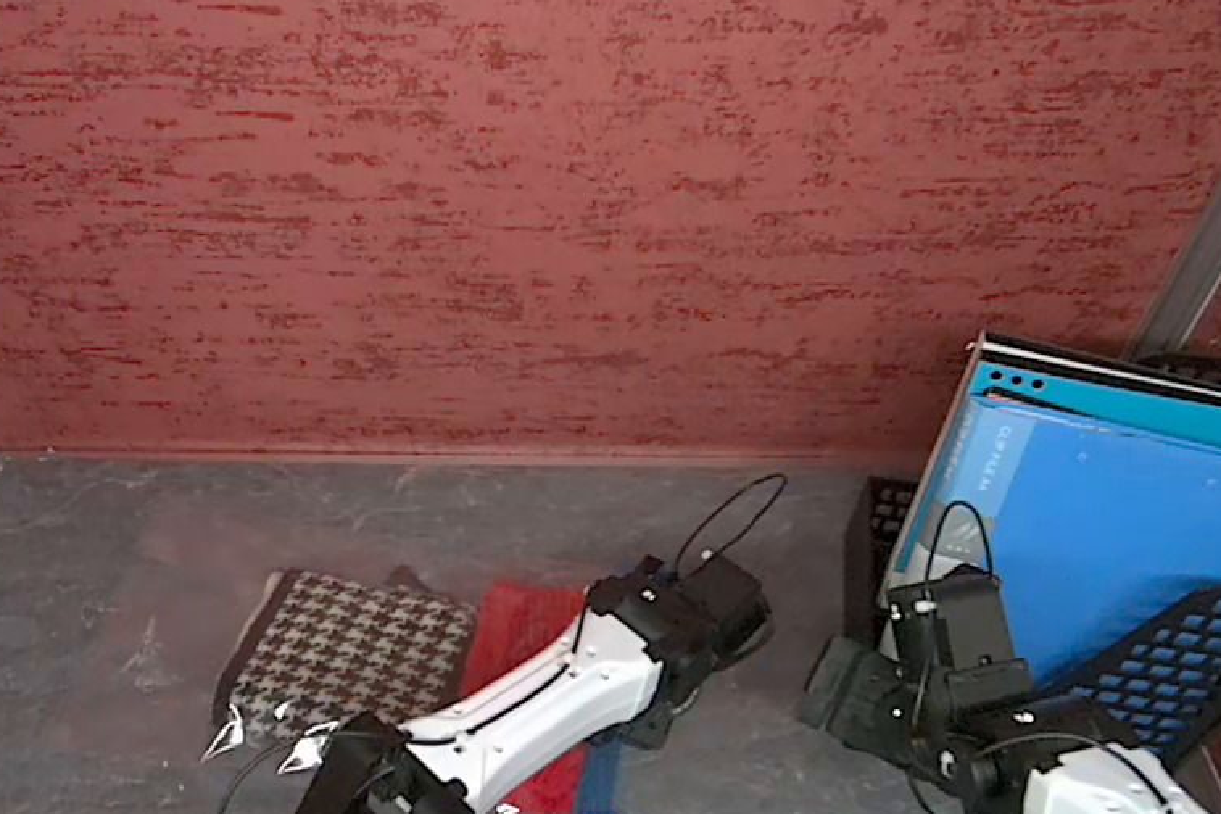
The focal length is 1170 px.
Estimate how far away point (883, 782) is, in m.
0.998
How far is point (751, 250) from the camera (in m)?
1.053
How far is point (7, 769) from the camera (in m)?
0.996
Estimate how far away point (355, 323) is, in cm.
112.2
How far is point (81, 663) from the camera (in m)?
1.074
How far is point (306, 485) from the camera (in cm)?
121.0
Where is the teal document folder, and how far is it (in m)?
(1002, 374), 0.876 m
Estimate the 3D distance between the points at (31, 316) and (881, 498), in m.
0.838
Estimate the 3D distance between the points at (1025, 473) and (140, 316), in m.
0.790
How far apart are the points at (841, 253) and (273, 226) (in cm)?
51.3
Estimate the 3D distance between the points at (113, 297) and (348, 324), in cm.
22.3
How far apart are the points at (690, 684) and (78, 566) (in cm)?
64.7
